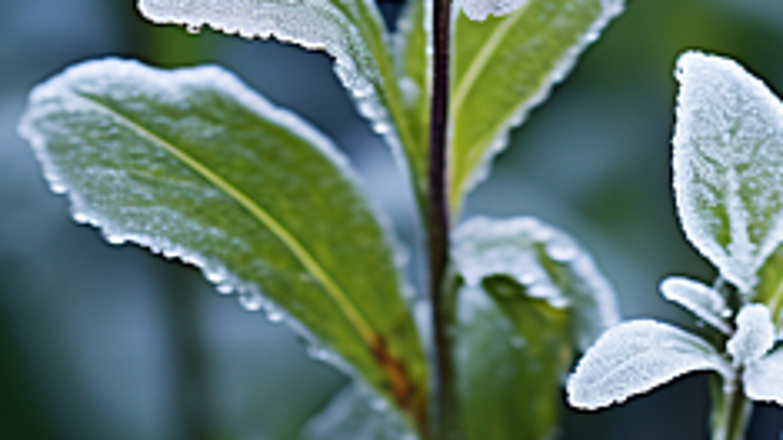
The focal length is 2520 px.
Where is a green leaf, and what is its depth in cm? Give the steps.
Location: (234, 205)
Edges: (54, 78), (424, 365)
Size in pixels = sqrt((424 - 54)^2 + (365 - 78)^2) = 468 px
Real size ≈ 4.8 cm
Depth = focal length * real size / size in pixels = 2520 * 4.8 / 468 = 25.8 cm
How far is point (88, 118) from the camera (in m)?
0.254
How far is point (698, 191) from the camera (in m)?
0.238
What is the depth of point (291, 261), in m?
0.262
